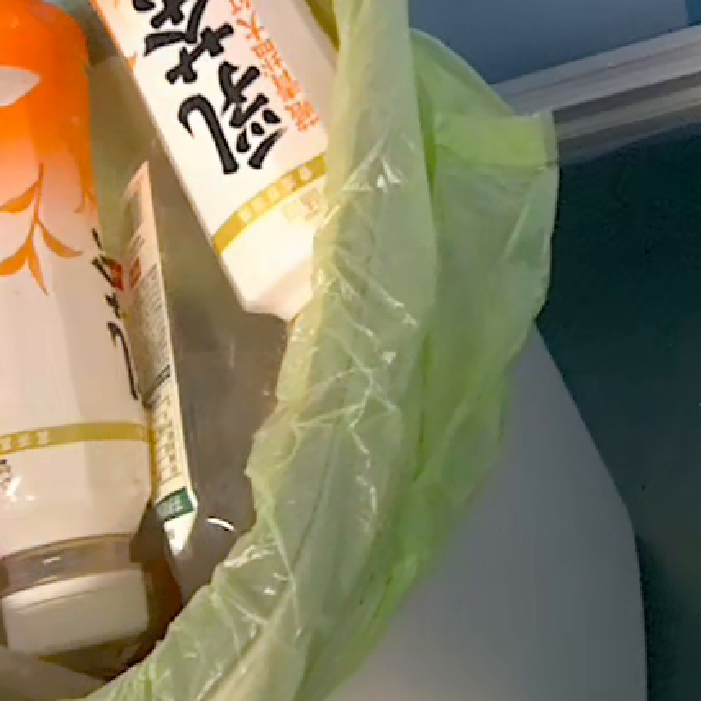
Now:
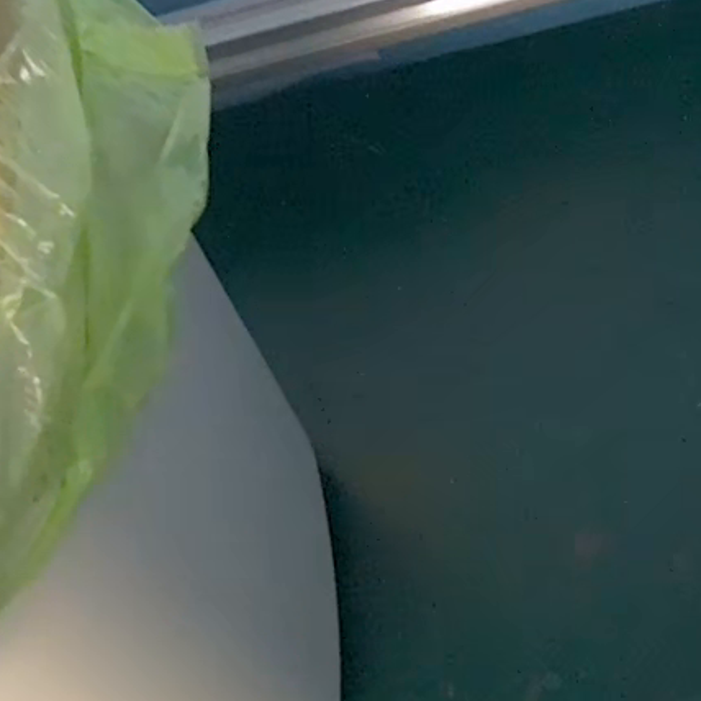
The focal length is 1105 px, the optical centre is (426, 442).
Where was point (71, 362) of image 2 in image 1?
[405, 463]
